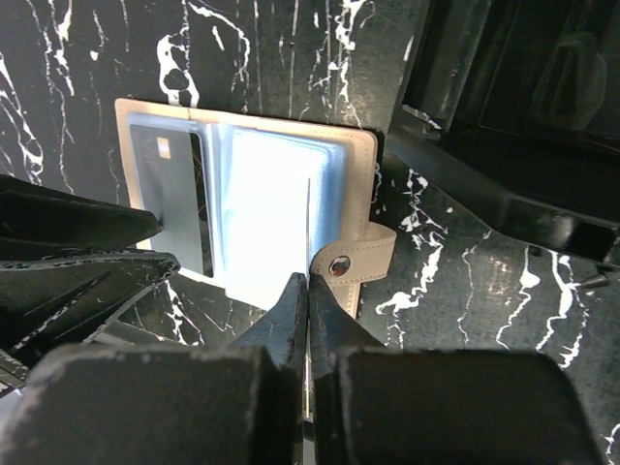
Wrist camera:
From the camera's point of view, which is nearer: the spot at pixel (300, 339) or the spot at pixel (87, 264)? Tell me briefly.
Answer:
I'd say the spot at pixel (300, 339).
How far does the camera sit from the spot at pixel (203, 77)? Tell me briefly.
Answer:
Its depth is about 19.0 cm.
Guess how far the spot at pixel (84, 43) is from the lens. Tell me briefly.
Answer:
I'd estimate 21.7 cm.
